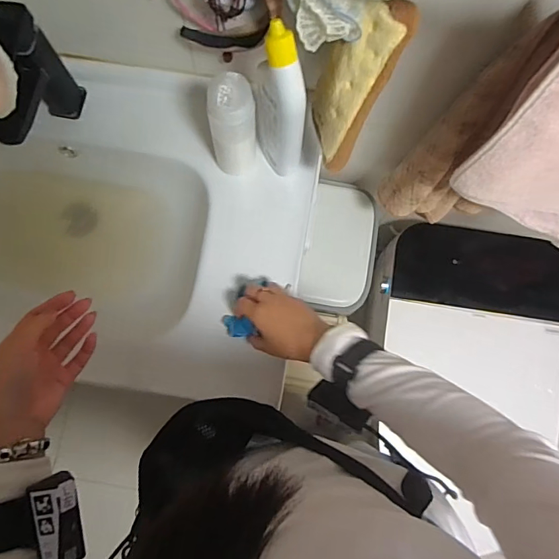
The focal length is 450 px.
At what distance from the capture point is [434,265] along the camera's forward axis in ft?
5.000

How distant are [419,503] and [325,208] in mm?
593

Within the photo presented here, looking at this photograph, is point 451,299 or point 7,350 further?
point 451,299

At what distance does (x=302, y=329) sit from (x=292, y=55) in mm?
298

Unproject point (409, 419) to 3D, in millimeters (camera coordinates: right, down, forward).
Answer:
(115, 124, 409)

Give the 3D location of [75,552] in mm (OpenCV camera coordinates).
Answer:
(-161, 214, 353)

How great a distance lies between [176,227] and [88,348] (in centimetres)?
33.7

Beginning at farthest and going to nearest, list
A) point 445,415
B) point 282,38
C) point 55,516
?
point 282,38, point 445,415, point 55,516

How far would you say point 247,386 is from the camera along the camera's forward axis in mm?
609

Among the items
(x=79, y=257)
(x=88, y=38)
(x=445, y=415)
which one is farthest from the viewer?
(x=79, y=257)

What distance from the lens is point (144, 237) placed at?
2.565ft

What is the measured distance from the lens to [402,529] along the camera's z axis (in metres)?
0.247

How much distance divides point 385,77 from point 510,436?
0.361m

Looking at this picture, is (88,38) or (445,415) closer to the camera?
(445,415)

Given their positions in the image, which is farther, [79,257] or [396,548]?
[79,257]

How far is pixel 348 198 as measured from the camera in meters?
0.911

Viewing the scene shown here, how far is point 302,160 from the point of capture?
0.674 m

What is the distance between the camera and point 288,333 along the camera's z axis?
1.743ft

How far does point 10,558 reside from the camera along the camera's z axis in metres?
0.348

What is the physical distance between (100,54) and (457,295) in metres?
1.296

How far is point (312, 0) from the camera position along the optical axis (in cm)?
43.5

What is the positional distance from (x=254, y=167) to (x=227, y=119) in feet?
0.520

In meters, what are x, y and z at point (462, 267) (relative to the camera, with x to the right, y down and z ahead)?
(0.602, -0.041, 1.520)
